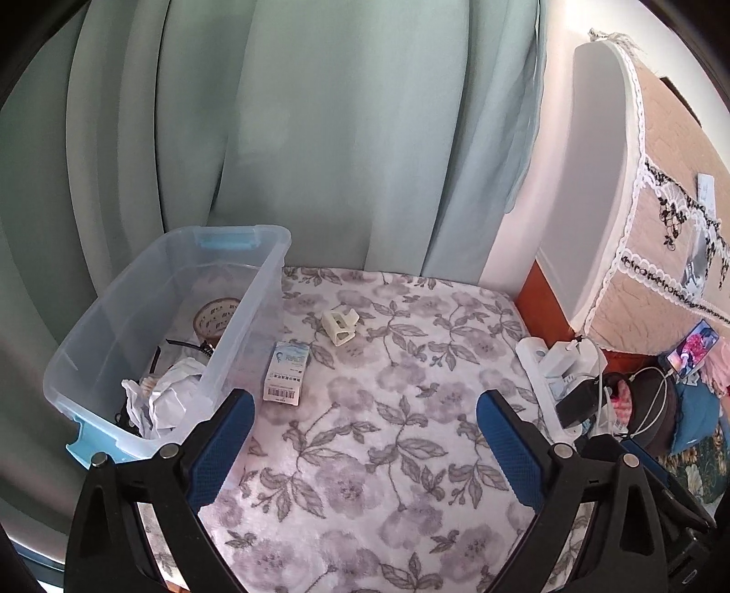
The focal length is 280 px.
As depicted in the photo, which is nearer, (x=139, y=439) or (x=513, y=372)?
(x=139, y=439)

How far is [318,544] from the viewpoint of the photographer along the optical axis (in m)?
0.201

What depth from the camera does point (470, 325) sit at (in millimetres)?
459

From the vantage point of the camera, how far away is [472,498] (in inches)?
9.55

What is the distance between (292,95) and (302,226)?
22.7 cm

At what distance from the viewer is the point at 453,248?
48.6 cm

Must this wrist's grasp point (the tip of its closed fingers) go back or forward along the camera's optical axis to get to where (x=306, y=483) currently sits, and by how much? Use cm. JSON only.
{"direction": "forward", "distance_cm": 12.2}

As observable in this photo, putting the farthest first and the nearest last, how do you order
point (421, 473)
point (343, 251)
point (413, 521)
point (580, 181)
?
point (343, 251)
point (580, 181)
point (421, 473)
point (413, 521)

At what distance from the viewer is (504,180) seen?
14.82 inches

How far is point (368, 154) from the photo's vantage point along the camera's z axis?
0.368 metres

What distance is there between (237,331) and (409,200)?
330 millimetres

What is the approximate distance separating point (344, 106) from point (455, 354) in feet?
1.311

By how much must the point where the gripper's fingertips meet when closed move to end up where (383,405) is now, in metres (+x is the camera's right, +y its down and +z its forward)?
(0.025, 0.080, 0.205)

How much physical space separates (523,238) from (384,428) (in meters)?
0.441

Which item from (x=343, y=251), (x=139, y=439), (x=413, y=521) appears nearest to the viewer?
(x=139, y=439)

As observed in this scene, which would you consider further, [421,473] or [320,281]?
[320,281]

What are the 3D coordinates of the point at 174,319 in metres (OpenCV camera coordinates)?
(-0.308, 0.010, 0.380)

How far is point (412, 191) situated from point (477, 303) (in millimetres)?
246

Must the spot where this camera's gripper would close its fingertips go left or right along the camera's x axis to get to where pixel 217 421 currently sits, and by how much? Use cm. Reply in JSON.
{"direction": "left", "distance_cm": 5.0}

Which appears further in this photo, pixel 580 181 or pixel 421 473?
pixel 580 181

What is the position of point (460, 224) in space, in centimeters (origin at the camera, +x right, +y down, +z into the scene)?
(16.6, -15.3, 44.3)

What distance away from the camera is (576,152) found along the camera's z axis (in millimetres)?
299

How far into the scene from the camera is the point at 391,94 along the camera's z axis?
0.298 metres

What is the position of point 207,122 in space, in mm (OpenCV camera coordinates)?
(-242, -296, 307)

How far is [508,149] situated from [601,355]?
0.346 m

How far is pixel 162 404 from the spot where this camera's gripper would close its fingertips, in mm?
137

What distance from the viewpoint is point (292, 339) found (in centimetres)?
41.1
